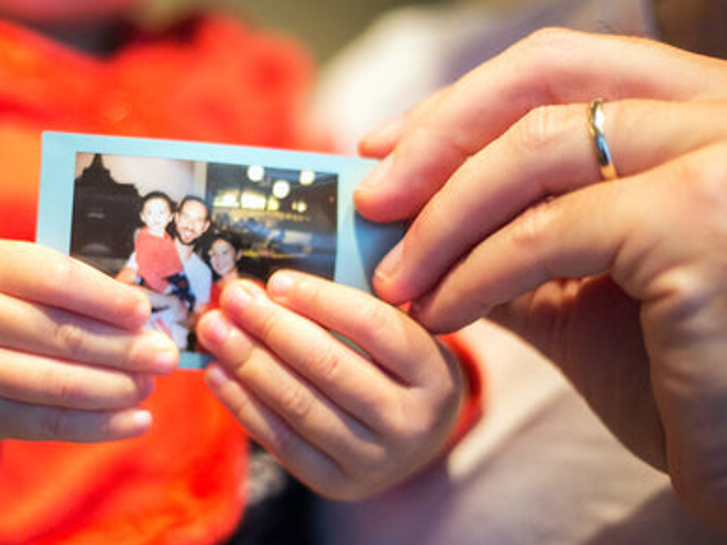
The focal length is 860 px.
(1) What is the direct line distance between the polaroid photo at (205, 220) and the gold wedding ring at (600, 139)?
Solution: 91 mm
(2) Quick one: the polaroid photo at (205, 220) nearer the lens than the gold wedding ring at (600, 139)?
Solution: No
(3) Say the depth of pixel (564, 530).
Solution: 260 mm
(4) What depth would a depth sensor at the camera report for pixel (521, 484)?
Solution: 269 mm
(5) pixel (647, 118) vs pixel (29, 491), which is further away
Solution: Pixel (29, 491)
